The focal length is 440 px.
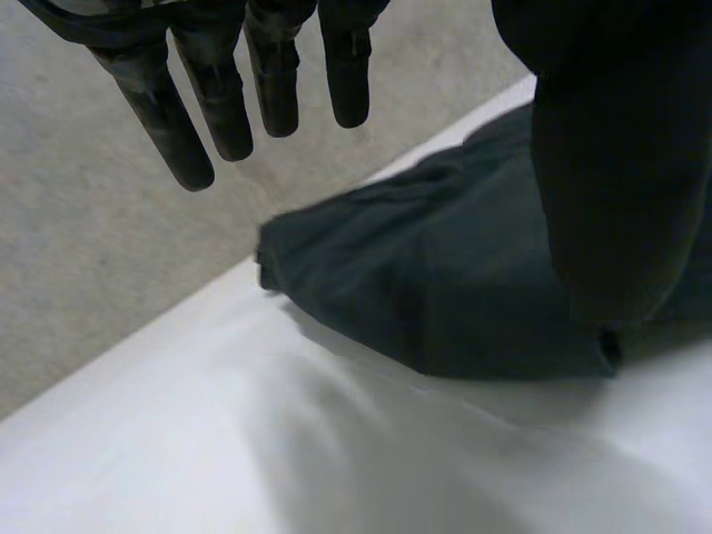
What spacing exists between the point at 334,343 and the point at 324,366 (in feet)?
0.083

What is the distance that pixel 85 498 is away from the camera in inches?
12.18

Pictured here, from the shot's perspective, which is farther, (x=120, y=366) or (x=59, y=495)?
(x=120, y=366)

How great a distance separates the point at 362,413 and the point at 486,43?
773 mm

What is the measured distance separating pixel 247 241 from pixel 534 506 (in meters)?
0.543

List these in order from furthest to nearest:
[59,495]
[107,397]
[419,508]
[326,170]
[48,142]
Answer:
[326,170], [48,142], [107,397], [59,495], [419,508]

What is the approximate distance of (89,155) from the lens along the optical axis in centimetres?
54.7

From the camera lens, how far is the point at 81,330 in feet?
1.854

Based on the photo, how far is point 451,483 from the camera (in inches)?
8.24

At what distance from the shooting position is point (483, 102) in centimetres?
81.6

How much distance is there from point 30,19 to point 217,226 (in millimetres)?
315

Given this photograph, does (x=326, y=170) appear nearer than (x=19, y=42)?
No

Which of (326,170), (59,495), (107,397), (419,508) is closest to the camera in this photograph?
(419,508)

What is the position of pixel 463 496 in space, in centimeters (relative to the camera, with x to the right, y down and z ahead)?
(4.9, 10.4, 20.0)

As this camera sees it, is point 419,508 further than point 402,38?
No

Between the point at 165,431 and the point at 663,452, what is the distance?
329 millimetres

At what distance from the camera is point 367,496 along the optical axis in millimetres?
225

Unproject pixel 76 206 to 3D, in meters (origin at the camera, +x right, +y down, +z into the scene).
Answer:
(-0.354, -0.081, 0.546)

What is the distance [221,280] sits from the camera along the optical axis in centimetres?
61.3

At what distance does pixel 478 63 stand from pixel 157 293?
681mm

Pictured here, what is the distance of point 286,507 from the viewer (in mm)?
239

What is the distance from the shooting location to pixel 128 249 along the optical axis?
1.901 ft

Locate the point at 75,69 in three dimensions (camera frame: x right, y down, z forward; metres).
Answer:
(-0.345, -0.246, 0.529)
